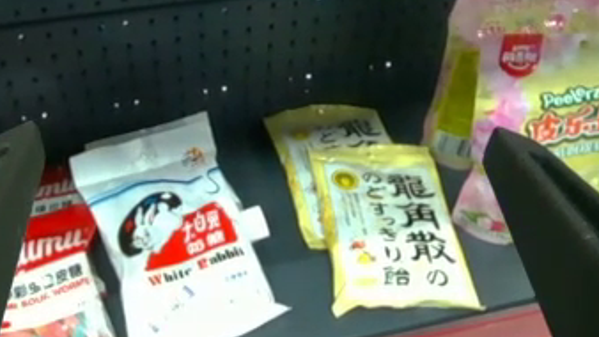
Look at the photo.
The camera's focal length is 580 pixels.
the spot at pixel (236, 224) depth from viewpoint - 53 centimetres.
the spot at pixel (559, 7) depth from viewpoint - 58 centimetres.
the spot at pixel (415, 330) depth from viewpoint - 53 centimetres.
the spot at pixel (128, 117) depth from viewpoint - 63 centimetres.
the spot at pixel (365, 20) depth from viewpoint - 65 centimetres.
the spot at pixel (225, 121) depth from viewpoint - 68 centimetres.
